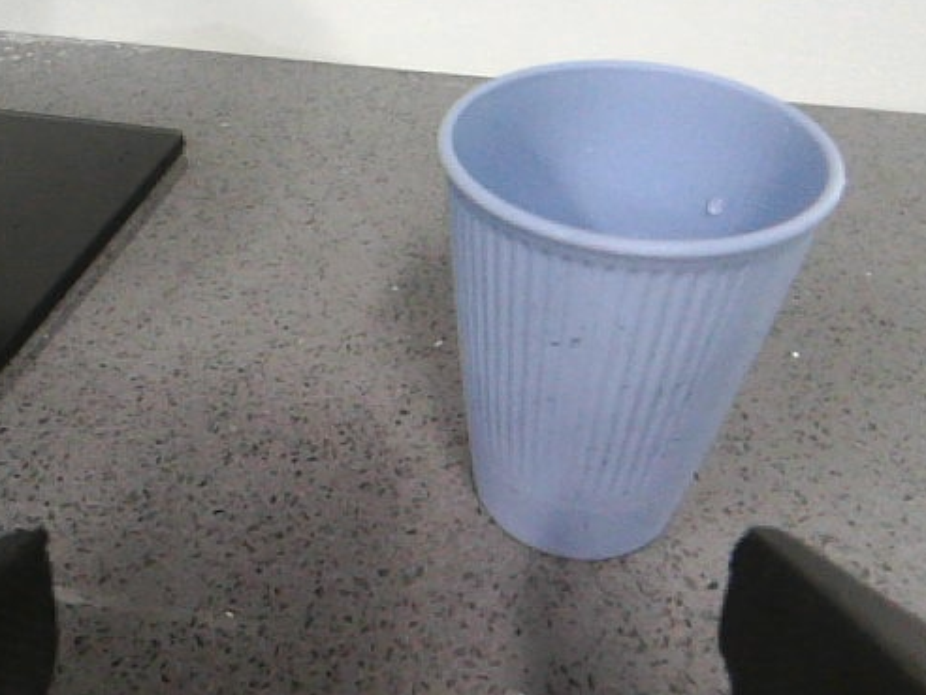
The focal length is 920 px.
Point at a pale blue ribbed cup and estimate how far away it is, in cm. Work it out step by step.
Pixel: (637, 204)
Edge pixels: (474, 479), (688, 70)
Size in pixels = √((688 − 474)² + (479 − 70)²) = 462 px
Physical size ≈ 11.5 cm
Distance from the camera = focal length × physical size / size in pixels = 920 × 11.5 / 462 = 22.9 cm
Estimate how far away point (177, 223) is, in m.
0.37
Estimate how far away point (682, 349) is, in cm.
17.8
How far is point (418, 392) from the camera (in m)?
0.29
